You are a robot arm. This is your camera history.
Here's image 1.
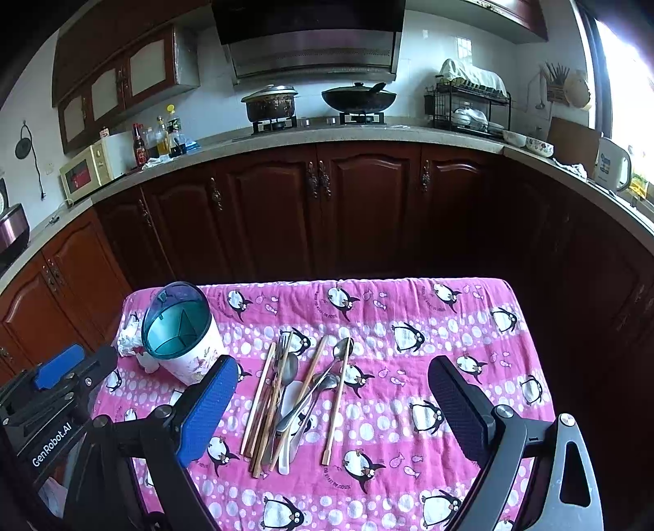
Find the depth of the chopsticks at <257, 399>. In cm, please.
34 centimetres.

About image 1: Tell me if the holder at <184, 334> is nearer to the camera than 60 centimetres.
Yes.

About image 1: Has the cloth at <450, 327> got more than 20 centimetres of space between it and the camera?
Yes.

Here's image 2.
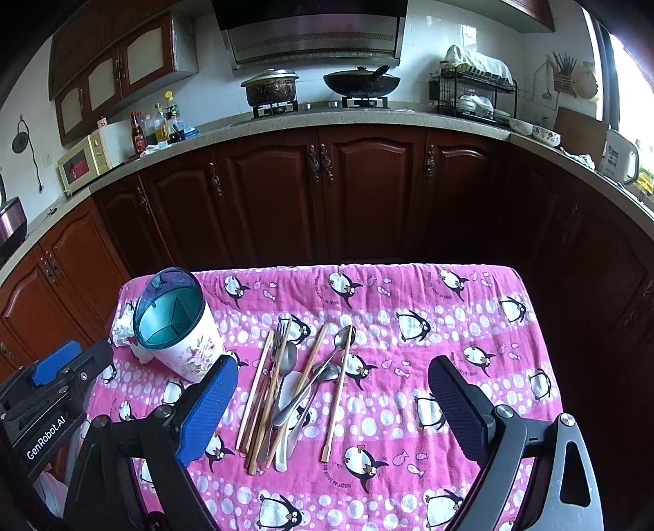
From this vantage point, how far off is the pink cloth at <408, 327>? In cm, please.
39 centimetres.

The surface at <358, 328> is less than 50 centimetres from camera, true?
Yes.

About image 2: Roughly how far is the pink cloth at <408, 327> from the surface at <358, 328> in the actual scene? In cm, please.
8 centimetres.

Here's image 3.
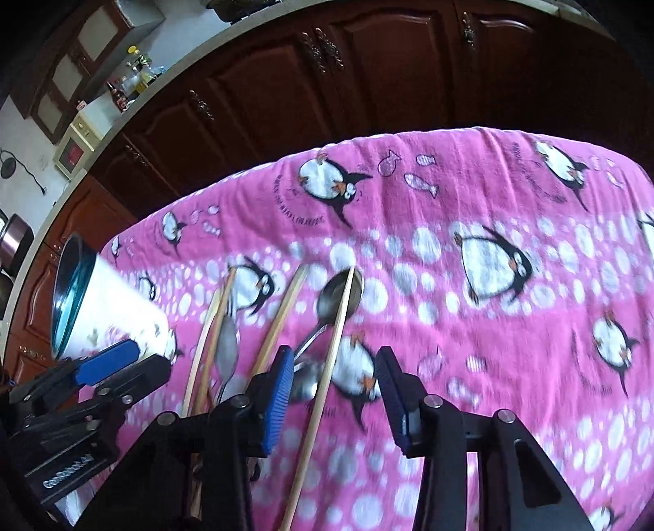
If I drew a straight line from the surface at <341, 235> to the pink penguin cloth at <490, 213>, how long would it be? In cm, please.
11 centimetres.

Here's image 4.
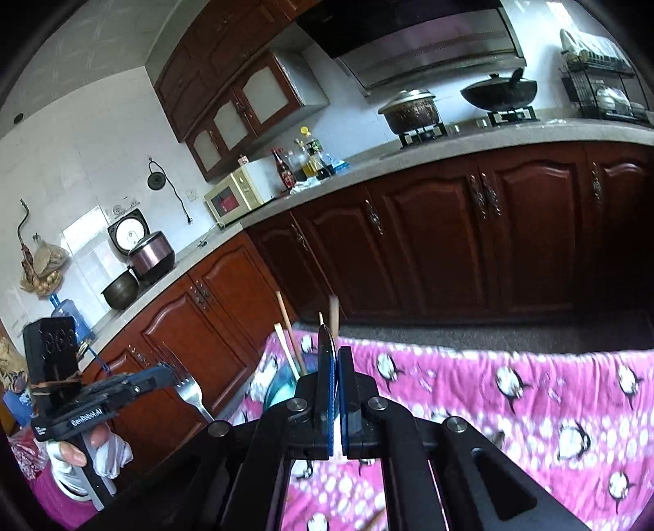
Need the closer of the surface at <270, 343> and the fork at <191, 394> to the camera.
The fork at <191, 394>.

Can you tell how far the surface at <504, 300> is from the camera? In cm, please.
83 centimetres.

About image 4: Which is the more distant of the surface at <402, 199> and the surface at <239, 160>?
The surface at <239, 160>.

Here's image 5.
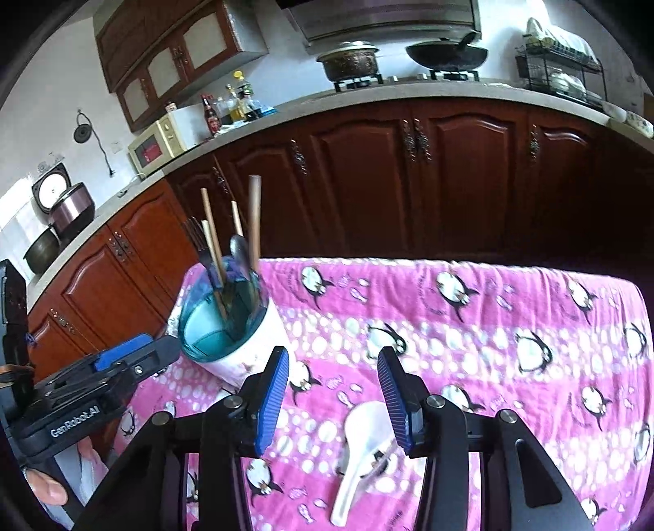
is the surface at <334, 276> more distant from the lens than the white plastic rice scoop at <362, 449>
Yes.

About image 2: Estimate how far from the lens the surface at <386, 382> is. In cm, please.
33 centimetres.

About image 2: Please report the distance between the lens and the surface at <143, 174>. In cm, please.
80 centimetres.

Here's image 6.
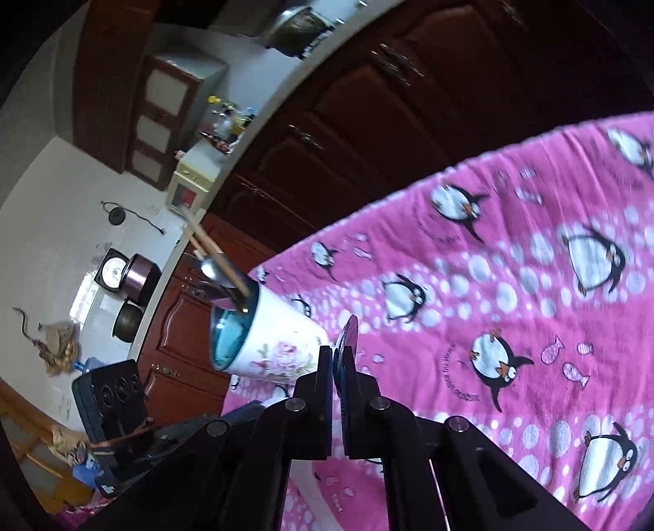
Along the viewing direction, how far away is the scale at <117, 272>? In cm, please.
117 centimetres.

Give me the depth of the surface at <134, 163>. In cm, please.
129 centimetres.

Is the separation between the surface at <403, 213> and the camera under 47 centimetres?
Yes.

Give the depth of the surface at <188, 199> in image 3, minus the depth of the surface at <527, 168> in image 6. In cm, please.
10 centimetres.

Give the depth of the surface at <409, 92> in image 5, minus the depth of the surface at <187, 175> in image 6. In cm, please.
-72 centimetres.

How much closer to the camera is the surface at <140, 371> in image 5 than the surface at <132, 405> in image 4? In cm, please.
71 centimetres.

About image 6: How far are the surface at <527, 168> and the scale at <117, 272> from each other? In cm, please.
181 centimetres.

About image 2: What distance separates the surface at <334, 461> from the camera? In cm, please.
25 centimetres.

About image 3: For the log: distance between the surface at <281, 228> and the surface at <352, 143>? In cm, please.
9 centimetres.

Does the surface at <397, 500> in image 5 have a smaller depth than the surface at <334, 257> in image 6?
Yes.

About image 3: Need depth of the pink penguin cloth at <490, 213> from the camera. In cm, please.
14 centimetres.

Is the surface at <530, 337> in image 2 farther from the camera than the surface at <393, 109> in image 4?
No.

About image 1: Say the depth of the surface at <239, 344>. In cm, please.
43 centimetres.

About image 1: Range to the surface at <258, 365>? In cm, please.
39 centimetres.

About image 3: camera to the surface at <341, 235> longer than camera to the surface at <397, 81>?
No.

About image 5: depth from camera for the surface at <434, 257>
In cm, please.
100 centimetres.

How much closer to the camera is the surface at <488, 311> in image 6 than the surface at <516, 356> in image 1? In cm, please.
16 centimetres.

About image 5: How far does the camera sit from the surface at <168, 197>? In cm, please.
108 centimetres.

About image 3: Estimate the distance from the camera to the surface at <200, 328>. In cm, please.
21 centimetres.

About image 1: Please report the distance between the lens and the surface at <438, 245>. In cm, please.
111 centimetres.

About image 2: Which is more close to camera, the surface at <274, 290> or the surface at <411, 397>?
The surface at <411, 397>.

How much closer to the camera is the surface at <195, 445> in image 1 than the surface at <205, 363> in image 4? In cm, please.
108 centimetres.

